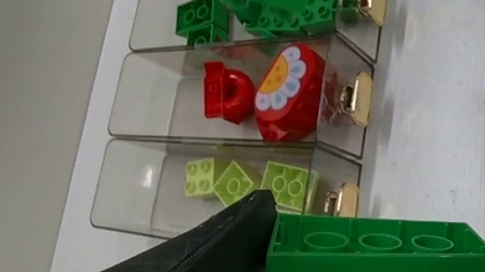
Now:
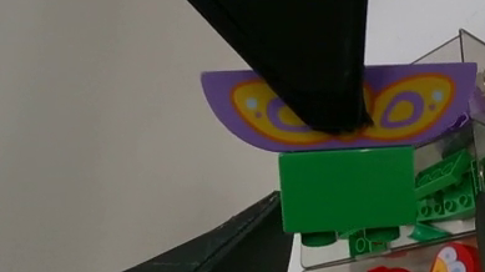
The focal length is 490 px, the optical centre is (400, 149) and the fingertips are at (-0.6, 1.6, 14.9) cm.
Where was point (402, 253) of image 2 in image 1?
[244, 50]
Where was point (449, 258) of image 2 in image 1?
[292, 57]
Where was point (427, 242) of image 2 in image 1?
[272, 39]
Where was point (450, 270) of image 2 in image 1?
[291, 67]
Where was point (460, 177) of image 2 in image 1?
out of view
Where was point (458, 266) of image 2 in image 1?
[299, 64]
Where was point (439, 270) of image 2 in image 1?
[279, 66]
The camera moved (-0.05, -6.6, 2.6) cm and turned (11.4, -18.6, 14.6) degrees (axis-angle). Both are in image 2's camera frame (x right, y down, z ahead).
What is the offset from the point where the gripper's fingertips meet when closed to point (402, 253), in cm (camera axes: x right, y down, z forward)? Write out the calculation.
Match in image 1: (244, 50)
Lens distortion: small
Without the rotation = (244, 50) rotated by (-11.4, 18.6, -14.6) degrees = (402, 171)
Disparity in y = 171 - 253 = -82 px
Pixels from centre = 171 - 149 = 22 px
Depth = (focal length · move down - pixels from centre · move ahead) / disparity = (490 · (-6.6) - 22 · 2.6) / (-82) = (-3234 - 57.2) / (-82) = -3291.2 / (-82) = 40.1 cm
Right of the camera = (x - centre x) · depth / focal length = (402 - 400) · 40.1 / 490 = 0.2 cm
Down from the camera = (y - centre y) · depth / focal length = (253 - 149) · 40.1 / 490 = 8.5 cm
From the fingertips = (right, down, depth) - fingertips = (0.2, 8.5, 40.1) - (-0.6, 1.6, 14.9) = (0.8, 6.9, 25.2) cm
Between the fingers? no
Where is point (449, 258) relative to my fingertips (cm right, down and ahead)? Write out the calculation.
Match in image 1: (292, 57)
Lens distortion: small
Without the rotation = (292, 57) rotated by (-11.4, 18.6, -14.6) degrees = (445, 165)
Disparity in y = 165 - 258 = -93 px
Pixels from centre = 165 - 149 = 16 px
Depth = (focal length · move down - pixels from centre · move ahead) / disparity = (490 · (-6.6) - 16 · 2.6) / (-93) = (-3234 - 41.6) / (-93) = -3275.6 / (-93) = 35.2 cm
Right of the camera = (x - centre x) · depth / focal length = (449 - 400) · 35.2 / 490 = 3.5 cm
Down from the camera = (y - centre y) · depth / focal length = (258 - 149) · 35.2 / 490 = 7.8 cm
From the fingertips = (right, down, depth) - fingertips = (3.5, 7.8, 35.2) - (-0.6, 1.6, 14.9) = (4.1, 6.2, 20.3) cm
Between the fingers? no
